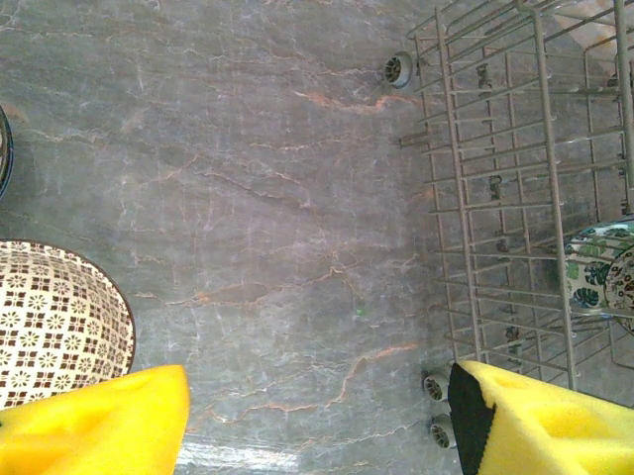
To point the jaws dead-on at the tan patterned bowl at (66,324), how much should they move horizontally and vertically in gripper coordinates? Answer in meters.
Left by 0.165 meters and down by 0.090 meters

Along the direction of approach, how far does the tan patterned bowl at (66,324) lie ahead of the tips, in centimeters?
Roughly 13.3 centimeters

